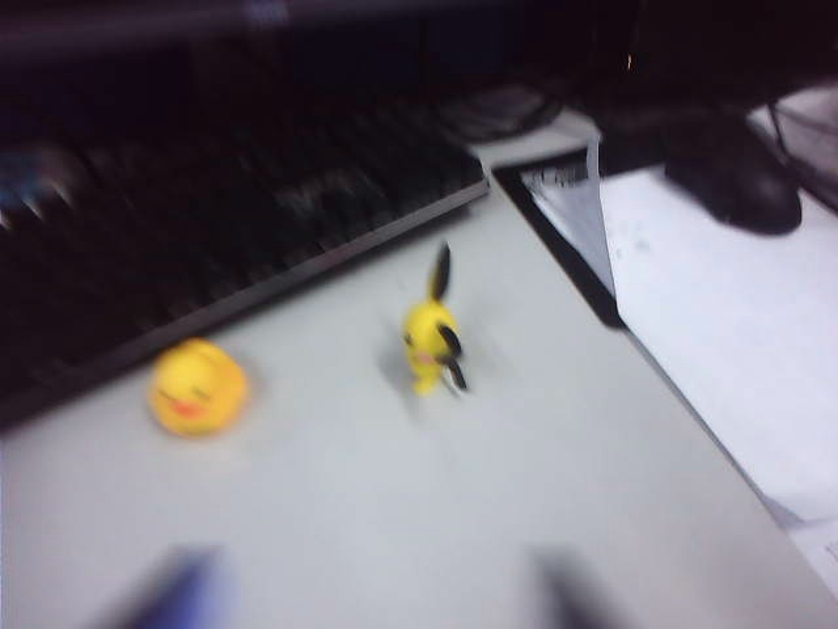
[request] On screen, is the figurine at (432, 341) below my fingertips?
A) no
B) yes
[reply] A
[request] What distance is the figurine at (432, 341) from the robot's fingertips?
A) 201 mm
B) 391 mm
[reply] A
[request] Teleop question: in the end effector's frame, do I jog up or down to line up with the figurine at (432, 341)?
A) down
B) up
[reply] A
